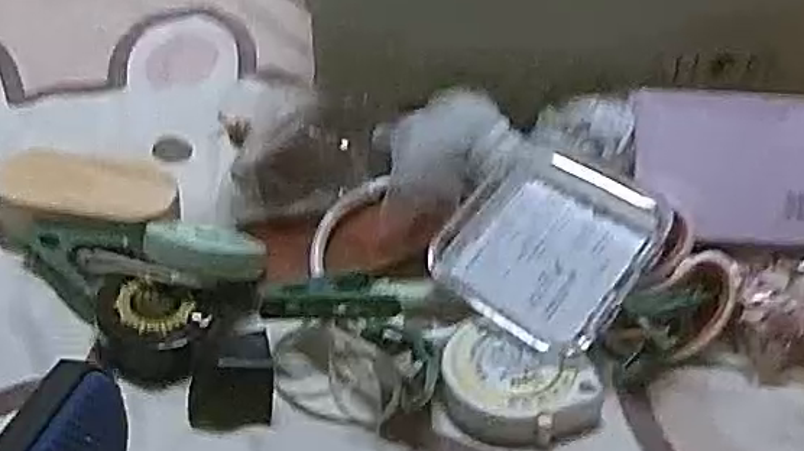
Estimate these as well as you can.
Tapping the grey cardboard box at (631, 2) on its right edge sends it which way, toward the centre or away from the centre of the image?
[1] away from the centre
[2] toward the centre
-> 2
Of the right or left border of the picture, which does the purple notebook sit away from?
[1] left
[2] right
-> 1
